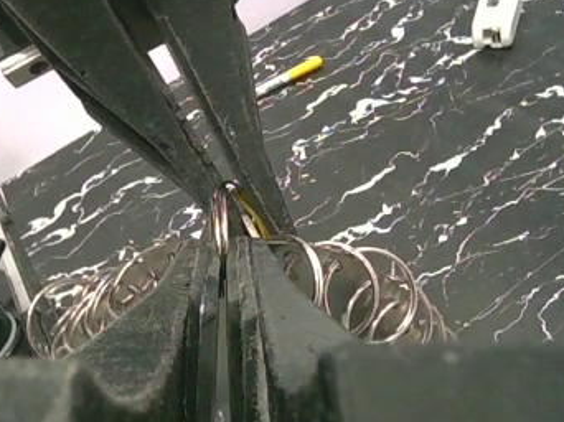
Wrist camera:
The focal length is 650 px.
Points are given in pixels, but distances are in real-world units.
How much distance lies between the spot at (520,73) and the spot at (96,5), point to point? Reply in plain English.
Straight-line distance, the spot at (520,73) to the spot at (96,5): 556 millimeters.

How much distance lies between the spot at (261,305) and the spot at (272,35), point to point? Reply in plain English.
Straight-line distance, the spot at (261,305) to the spot at (272,35): 753 millimeters.

How much distance lies between the spot at (38,135) and the spot at (340,58), point to point? Reply in plain English.
Straight-line distance, the spot at (38,135) to the spot at (340,58): 392 millimeters.

What depth does the camera see the spot at (315,46) at? Use a full sentence.
Looking through the camera, the spot at (315,46) is about 764 millimeters away.

Distance from camera to the spot at (272,35): does it exceed 600 millimeters? True or false?
True.

is the spot at (96,5) further away than 200 millimeters from cam
True or false?
False.

From where this photo was taken, how far away is the spot at (261,305)? Use a full sentence.
The camera is separated from the spot at (261,305) by 102 millimeters.

Can you tell if the spot at (340,58) is more than 1000 millimeters away from the camera? True or false?
False.

